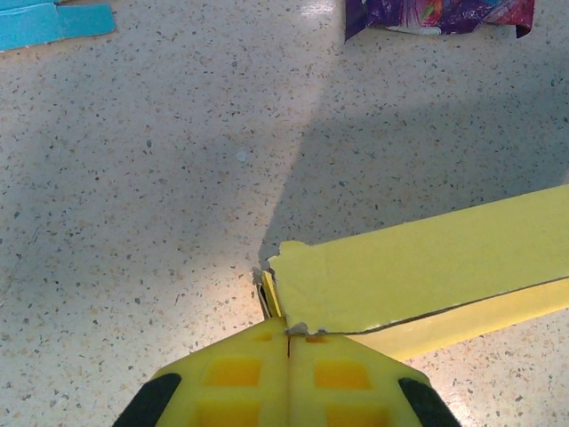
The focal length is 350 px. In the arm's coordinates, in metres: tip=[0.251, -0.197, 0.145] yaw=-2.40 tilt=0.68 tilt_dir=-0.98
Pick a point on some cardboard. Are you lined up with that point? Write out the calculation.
Cardboard: pixel (420, 286)
Spot straight below the gripper: (264, 307)
Gap right in the image ≈ 0.033 m
Gap up in the image ≈ 0.014 m
Image right, in the arm's axes = (cos(yaw), sin(yaw)) = (cos(-2.40), sin(-2.40)) = (-0.737, -0.675)
Image up, in the arm's axes = (-sin(yaw), cos(yaw)) = (0.675, -0.737)
Move = gap right × image right + gap up × image up = 0.033 × (-0.737, -0.675) + 0.014 × (0.675, -0.737) = (-0.015, -0.033) m
Goal = tip + move = (0.251, -0.197) + (-0.015, -0.033) = (0.236, -0.230) m
Length of the move = √((-0.015)² + (-0.033)²) = 0.036 m
Lined up (within 0.02 m)? 0.036 ≥ 0.02, so no
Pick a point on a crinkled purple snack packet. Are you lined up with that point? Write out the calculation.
Crinkled purple snack packet: pixel (418, 17)
Spot straight below the gripper: (264, 307)
Gap right in the image ≈ 0.108 m
Gap up in the image ≈ 0.206 m
Image right, in the arm's axes = (cos(yaw), sin(yaw)) = (cos(-2.40), sin(-2.40)) = (-0.737, -0.675)
Image up, in the arm's axes = (-sin(yaw), cos(yaw)) = (0.675, -0.737)
Move = gap right × image right + gap up × image up = 0.108 × (-0.737, -0.675) + 0.206 × (0.675, -0.737) = (0.059, -0.225) m
Goal = tip + move = (0.251, -0.197) + (0.059, -0.225) = (0.310, -0.422) m
Length of the move = √(0.059² + (-0.225)²) = 0.233 m
Lined up (within 0.02 m)? 0.233 ≥ 0.02, so no
